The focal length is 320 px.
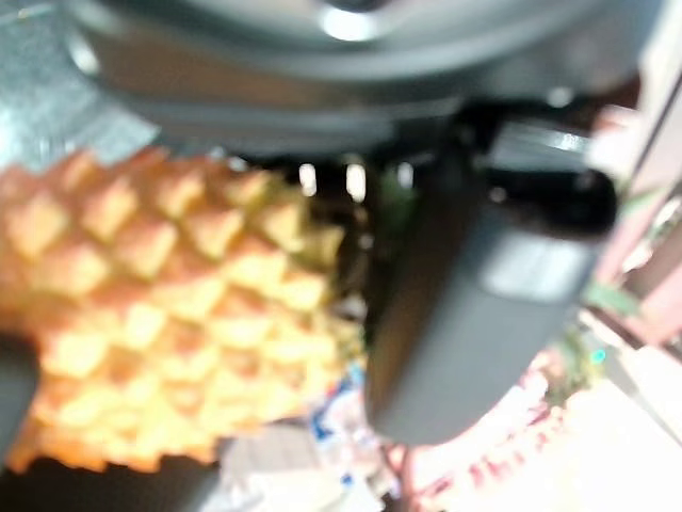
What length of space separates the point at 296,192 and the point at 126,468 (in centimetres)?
12.8

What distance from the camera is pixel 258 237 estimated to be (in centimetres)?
9.3

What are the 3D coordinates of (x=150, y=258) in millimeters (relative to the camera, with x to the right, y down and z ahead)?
(-57, -2, 88)

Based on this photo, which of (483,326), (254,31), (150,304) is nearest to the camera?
(254,31)

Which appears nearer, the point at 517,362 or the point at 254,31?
the point at 254,31

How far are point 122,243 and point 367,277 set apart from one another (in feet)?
0.232

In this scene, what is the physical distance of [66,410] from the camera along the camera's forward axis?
0.301ft

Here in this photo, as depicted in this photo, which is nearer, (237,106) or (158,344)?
(237,106)

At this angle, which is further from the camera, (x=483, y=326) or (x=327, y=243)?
(x=327, y=243)

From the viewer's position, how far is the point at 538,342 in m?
0.066

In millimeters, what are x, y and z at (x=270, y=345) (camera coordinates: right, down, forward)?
(-27, 24, 99)

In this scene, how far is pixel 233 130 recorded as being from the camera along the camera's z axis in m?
0.061

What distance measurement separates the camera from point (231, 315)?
93 millimetres

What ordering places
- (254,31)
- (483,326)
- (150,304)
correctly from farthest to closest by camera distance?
(150,304), (483,326), (254,31)

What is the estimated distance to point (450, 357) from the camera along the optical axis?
7.1 cm

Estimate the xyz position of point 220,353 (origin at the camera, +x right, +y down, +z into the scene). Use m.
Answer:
(-0.041, 0.026, 0.096)

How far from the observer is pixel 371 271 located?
10.4 centimetres

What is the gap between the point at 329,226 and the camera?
0.339ft

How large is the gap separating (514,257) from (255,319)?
7.1cm

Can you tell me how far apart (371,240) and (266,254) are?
3.3cm

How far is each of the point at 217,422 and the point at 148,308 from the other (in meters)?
0.047

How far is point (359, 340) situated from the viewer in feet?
0.362

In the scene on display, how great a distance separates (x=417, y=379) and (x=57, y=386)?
3.97 inches
